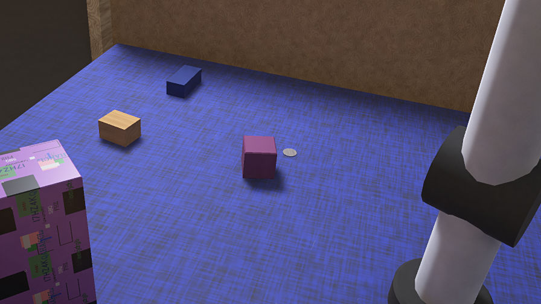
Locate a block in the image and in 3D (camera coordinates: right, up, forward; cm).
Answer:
(119, 128), at (-22.1, 3.5, 78.8)

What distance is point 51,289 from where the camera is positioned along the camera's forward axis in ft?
1.658

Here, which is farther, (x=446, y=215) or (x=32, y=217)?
(x=446, y=215)

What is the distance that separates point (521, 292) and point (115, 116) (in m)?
0.603

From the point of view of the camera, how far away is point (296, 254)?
65.1 centimetres

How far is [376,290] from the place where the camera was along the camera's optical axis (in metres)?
0.615

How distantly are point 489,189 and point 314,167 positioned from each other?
1.211 ft

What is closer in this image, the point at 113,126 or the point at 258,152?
the point at 258,152

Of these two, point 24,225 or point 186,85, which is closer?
point 24,225

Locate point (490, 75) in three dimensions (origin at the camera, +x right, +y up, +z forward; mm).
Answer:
(170, 59, 416)

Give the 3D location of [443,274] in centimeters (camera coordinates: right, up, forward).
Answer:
(17.0, -12.0, 52.9)

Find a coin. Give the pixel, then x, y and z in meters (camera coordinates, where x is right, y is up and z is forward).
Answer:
(289, 152), at (0.029, -0.001, 0.830)

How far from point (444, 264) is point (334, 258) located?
158mm

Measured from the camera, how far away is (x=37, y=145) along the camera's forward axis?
1.613ft

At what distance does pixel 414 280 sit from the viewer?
585mm

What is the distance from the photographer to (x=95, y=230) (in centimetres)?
64.9

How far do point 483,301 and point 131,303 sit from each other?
0.373 meters

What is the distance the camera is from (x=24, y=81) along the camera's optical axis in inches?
89.30

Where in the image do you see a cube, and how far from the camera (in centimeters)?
[258,157], 74.7 centimeters

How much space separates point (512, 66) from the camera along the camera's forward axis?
393 mm
